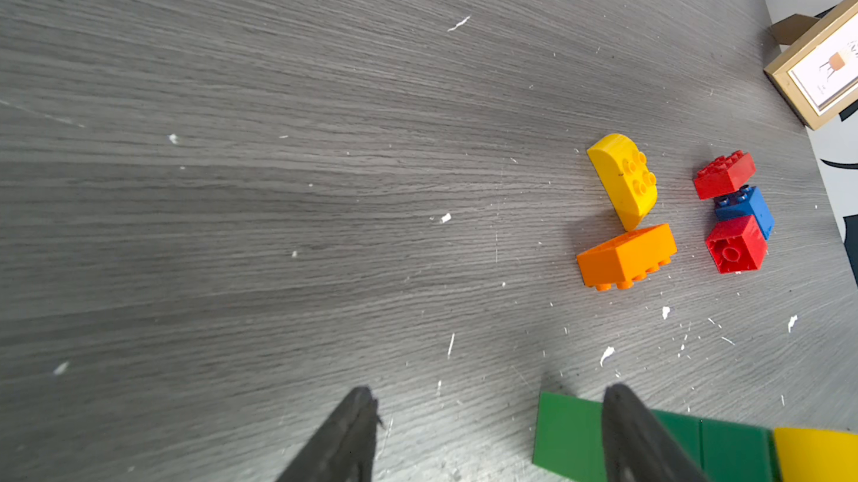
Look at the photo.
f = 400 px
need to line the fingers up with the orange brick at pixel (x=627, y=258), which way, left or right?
Right
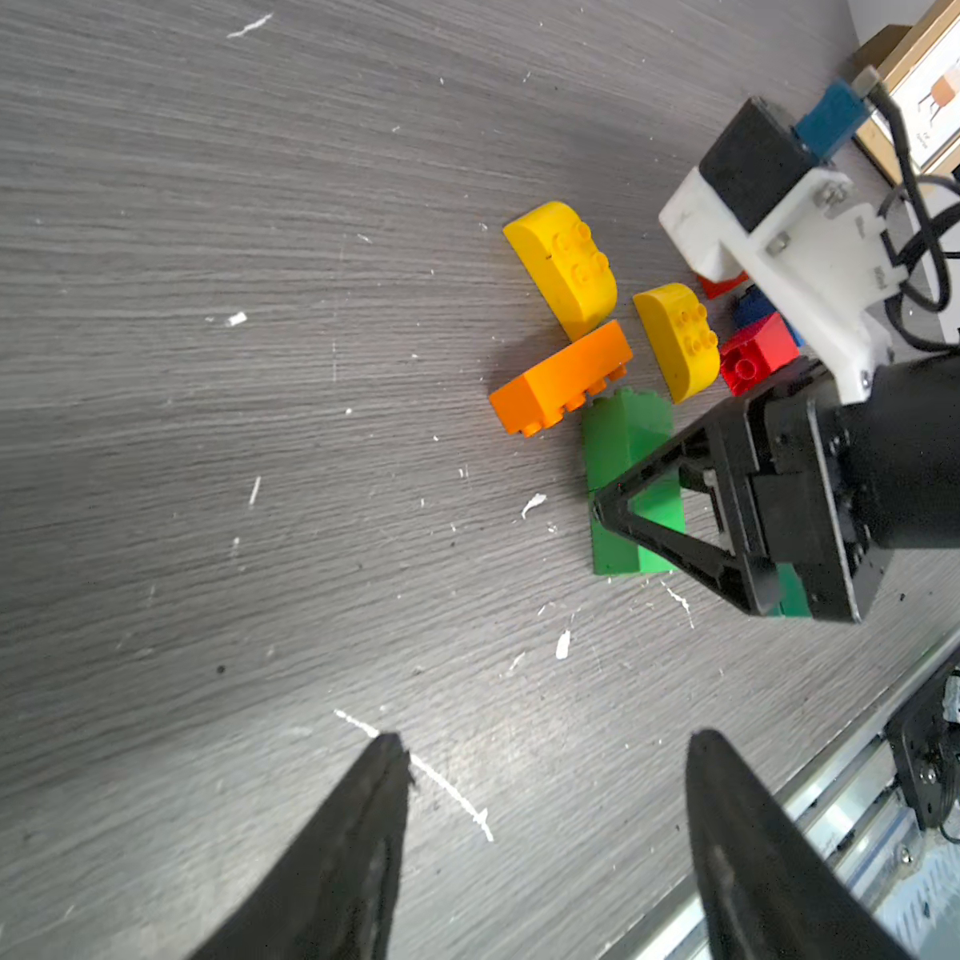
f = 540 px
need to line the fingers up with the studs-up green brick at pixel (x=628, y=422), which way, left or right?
Right
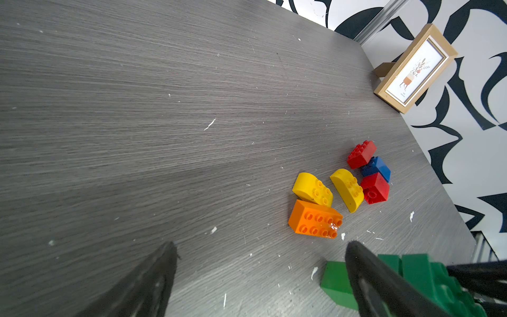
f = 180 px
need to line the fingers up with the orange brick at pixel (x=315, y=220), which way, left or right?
Right
